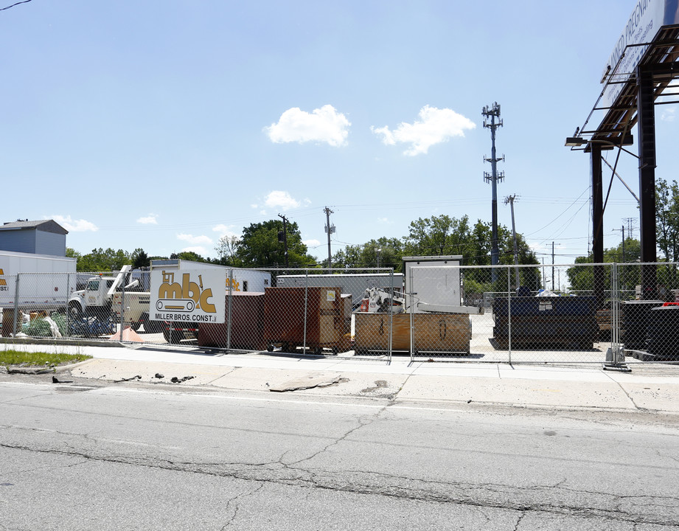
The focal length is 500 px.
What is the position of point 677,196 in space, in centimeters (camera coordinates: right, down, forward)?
(2078, -423, 3094)

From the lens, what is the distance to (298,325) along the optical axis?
13.2 metres

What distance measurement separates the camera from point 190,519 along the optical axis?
364 centimetres

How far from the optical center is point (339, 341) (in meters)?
13.6

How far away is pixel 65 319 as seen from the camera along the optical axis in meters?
16.2

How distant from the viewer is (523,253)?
6612 centimetres

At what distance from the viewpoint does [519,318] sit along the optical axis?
47.4 ft

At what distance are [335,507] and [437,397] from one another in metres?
4.90

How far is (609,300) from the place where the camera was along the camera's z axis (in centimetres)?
1502

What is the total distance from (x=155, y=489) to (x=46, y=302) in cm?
2784

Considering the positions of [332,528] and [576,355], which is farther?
[576,355]

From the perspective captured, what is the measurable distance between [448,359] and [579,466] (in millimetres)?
7418

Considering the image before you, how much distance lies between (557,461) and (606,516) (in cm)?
133

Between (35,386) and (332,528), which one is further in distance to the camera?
(35,386)

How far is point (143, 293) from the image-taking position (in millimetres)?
20078

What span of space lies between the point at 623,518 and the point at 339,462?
2411 millimetres

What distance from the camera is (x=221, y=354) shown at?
43.8 ft

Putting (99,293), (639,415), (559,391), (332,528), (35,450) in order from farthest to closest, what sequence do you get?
1. (99,293)
2. (559,391)
3. (639,415)
4. (35,450)
5. (332,528)

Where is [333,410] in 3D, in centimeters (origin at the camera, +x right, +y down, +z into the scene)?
(-9, 214, 746)

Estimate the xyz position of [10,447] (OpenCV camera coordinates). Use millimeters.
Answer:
(-3507, 1938, 5375)

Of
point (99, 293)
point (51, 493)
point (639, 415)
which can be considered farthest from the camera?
point (99, 293)

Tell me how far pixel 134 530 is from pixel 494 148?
63.2m

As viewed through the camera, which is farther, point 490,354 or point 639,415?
point 490,354
